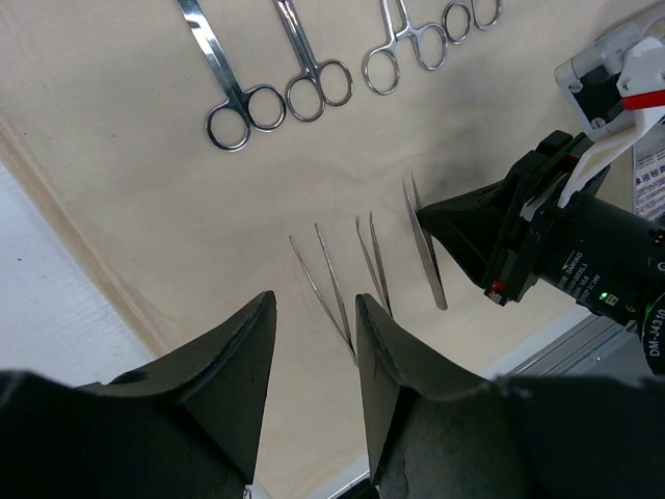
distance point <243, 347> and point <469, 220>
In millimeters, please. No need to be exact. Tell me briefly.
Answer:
It's about 221 mm.
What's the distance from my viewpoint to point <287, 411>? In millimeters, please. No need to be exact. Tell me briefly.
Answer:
I'd say 343 mm.
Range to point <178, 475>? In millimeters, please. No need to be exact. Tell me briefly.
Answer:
I'd say 63 mm.
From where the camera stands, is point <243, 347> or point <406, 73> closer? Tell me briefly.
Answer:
That's point <243, 347>.
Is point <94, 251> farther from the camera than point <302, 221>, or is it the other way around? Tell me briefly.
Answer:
It's point <302, 221>.
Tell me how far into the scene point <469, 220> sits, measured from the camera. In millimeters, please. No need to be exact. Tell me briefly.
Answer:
Somewhere near 279 mm.
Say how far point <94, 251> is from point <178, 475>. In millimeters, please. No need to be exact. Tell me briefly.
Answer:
About 219 mm, straight-line.
